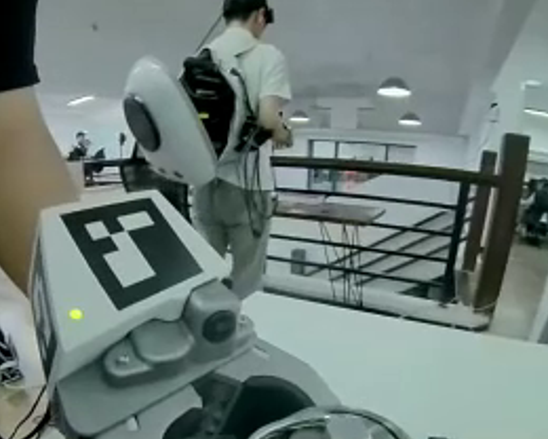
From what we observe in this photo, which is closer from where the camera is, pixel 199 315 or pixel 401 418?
pixel 199 315

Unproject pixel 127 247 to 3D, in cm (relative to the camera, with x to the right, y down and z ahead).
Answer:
(-6.7, 1.1, 14.3)

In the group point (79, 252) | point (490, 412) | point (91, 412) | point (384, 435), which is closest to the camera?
point (384, 435)

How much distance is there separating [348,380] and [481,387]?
0.153 m

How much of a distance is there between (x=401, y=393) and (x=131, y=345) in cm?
27.2

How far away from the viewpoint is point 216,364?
0.488 ft

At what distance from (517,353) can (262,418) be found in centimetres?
37.3

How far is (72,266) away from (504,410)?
370 mm

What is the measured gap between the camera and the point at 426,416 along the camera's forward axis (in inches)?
9.31

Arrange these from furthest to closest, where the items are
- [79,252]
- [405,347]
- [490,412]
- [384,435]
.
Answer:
1. [405,347]
2. [490,412]
3. [79,252]
4. [384,435]

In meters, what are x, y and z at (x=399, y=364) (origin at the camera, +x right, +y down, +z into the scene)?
(0.146, 0.168, 0.324)

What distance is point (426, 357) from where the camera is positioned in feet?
1.082

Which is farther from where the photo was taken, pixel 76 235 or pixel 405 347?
pixel 405 347

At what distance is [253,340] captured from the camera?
0.566ft

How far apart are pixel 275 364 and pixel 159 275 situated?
7.9 centimetres

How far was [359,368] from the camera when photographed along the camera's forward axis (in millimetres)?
323

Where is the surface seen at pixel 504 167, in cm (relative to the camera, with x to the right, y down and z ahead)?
(127.4, -34.8, 151.9)

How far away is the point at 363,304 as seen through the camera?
203.3cm

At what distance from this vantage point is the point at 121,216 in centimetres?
15.3

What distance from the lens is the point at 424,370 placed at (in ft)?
1.004

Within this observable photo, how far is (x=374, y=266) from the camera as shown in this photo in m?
2.398

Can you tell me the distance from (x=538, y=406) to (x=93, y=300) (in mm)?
393

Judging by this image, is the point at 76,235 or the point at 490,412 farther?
the point at 490,412
